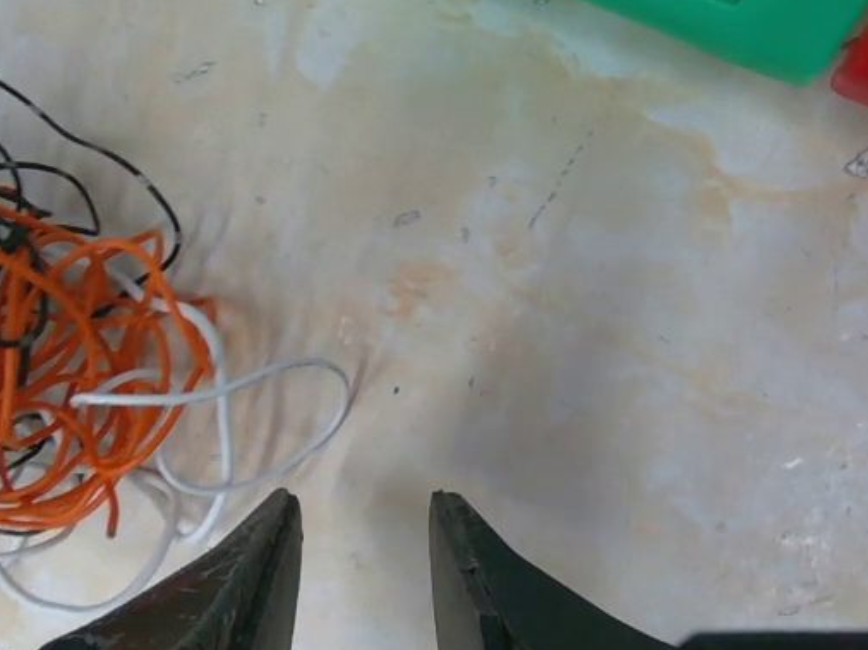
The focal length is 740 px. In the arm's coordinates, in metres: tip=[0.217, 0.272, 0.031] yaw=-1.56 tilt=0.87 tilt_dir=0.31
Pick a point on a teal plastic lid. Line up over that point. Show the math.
Teal plastic lid: pixel (777, 28)
Going straight down, the gripper lands at: (393, 490)
Error right in the image ≈ 0.069 m
Error up in the image ≈ 0.076 m
Image right, in the arm's axes = (cos(yaw), sin(yaw)) = (cos(-1.56), sin(-1.56)) = (0.011, -1.000)
Image up, in the arm's axes = (-sin(yaw), cos(yaw)) = (1.000, 0.011)
Move = error right · image right + error up · image up = 0.069 · (0.011, -1.000) + 0.076 · (1.000, 0.011) = (0.077, -0.068) m
New position = tip + move = (0.217, 0.272) + (0.077, -0.068) = (0.294, 0.204) m
Length of the move = √(0.077² + (-0.068)²) = 0.103 m
Lined up already (within 0.02 m)? 0.103 ≥ 0.02, so no
